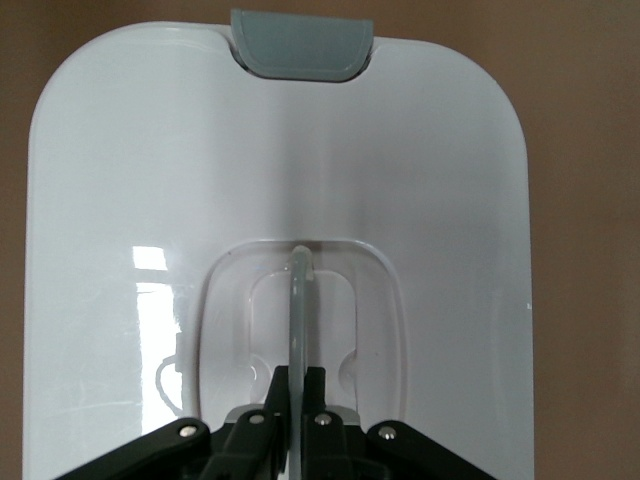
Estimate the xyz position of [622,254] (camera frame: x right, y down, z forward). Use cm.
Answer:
(25.9, 0.9, 33.2)

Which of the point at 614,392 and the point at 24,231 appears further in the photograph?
the point at 614,392

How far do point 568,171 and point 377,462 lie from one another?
315 mm

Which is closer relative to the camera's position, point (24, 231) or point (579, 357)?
point (24, 231)

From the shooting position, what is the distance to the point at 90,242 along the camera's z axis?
158mm

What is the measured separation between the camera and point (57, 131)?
156 millimetres

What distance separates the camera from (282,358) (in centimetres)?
16.8

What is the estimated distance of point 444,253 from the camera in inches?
7.06

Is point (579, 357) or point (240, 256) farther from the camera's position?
point (579, 357)

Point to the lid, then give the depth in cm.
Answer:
[120,200], 15.9 cm

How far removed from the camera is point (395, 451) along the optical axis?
10.2cm

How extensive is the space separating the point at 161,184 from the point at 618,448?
411mm

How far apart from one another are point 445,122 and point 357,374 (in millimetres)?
122

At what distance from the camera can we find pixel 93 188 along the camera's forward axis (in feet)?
0.518

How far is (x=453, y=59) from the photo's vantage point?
0.591ft

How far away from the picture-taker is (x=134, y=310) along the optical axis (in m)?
0.160

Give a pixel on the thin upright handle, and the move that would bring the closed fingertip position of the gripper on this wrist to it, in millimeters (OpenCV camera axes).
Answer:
(297,300), offset (-1, -38, 0)

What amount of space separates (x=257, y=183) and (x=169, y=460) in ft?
0.351

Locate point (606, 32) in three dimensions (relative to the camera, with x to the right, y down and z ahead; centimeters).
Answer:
(24.8, -18.5, 33.7)
